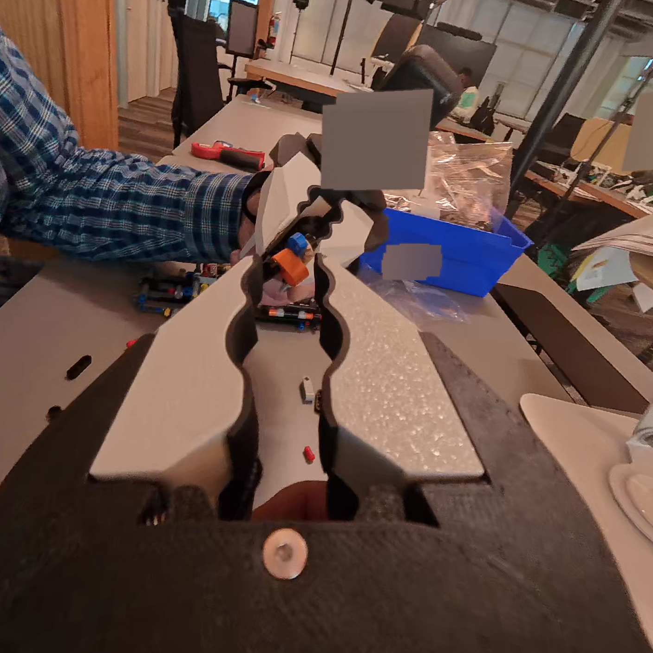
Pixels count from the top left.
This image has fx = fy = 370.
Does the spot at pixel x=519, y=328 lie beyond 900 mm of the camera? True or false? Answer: false
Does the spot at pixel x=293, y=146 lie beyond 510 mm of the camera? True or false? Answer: false
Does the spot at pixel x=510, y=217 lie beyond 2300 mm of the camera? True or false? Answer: true
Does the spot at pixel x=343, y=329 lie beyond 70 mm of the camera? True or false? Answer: true
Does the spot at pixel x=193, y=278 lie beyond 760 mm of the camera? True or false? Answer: false
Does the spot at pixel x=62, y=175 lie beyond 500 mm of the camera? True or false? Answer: false
